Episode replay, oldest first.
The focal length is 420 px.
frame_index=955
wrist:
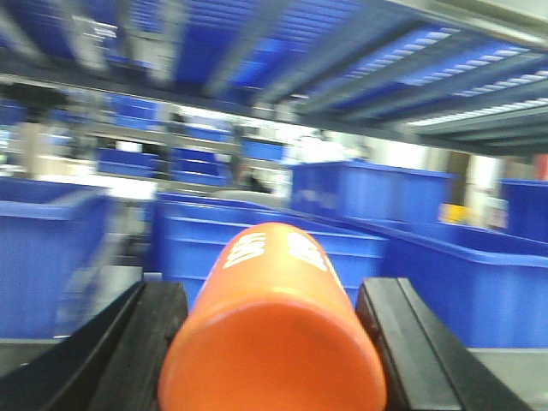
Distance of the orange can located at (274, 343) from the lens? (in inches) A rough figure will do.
4 in

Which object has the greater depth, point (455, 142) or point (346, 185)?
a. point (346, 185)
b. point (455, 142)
b. point (455, 142)

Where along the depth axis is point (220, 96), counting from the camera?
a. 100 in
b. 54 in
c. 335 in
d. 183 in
b. 54 in

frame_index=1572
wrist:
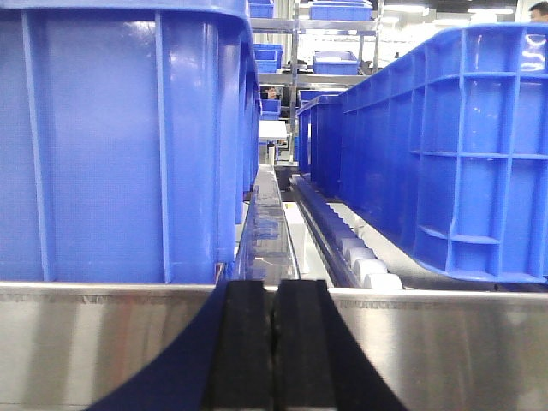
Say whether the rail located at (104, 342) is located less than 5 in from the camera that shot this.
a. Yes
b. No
b. No

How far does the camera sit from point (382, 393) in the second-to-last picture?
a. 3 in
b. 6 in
a. 3 in

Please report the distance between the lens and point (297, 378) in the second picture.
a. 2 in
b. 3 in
b. 3 in

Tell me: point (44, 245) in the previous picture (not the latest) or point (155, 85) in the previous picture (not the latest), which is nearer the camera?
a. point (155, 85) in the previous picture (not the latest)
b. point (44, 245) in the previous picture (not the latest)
b. point (44, 245) in the previous picture (not the latest)

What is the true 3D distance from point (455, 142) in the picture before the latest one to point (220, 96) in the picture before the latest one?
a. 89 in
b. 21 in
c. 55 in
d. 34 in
d. 34 in

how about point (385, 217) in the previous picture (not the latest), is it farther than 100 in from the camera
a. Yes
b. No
b. No

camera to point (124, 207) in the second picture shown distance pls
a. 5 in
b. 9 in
b. 9 in

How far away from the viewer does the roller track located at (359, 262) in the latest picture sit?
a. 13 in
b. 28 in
a. 13 in

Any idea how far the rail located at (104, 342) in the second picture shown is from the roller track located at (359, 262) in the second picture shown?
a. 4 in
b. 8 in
b. 8 in

